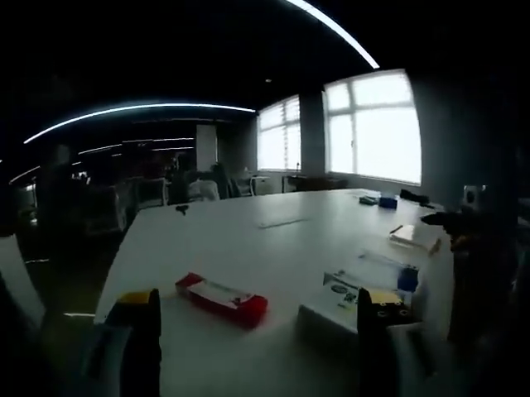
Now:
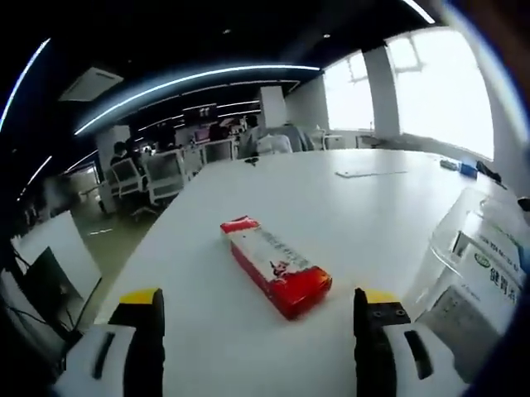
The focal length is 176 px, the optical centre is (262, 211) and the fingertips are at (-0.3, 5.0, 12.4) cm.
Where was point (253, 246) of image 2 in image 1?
[210, 292]
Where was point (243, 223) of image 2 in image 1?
[192, 279]
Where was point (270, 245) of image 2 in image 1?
[220, 289]
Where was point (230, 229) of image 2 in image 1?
[187, 285]
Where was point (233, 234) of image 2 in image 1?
[190, 287]
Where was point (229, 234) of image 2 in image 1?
[187, 288]
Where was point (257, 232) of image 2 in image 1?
[207, 283]
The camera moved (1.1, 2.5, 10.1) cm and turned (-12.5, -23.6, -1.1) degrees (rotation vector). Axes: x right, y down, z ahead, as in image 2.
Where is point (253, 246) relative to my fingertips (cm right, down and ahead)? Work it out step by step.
In image 1: (210, 292)
Lens distortion: too large to triangulate
Estimated depth ≈ 16.9 cm
Right of the camera ≈ -0.8 cm
Down from the camera ≈ 3.5 cm
From the fingertips = (right, down, depth) − fingertips = (-0.8, 3.5, 16.9) − (-0.3, 5.0, 12.4) = (-0.5, -1.5, 4.5) cm
Between the fingers? no
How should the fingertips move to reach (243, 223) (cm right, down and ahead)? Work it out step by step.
In image 1: (192, 279)
Lens distortion: too large to triangulate
Estimated depth ≈ 21.1 cm
Right of the camera = (x − centre x) × depth / focal length = (243 − 262) × 21.1 / 176 = -2.3 cm
Down from the camera = (y − centre y) × depth / focal length = (223 − 211) × 21.1 / 176 = 1.4 cm
From the fingertips = (right, down, depth) − fingertips = (-2.3, 1.4, 21.1) − (-0.3, 5.0, 12.4) = (-2.0, -3.6, 8.7) cm
Between the fingers? no
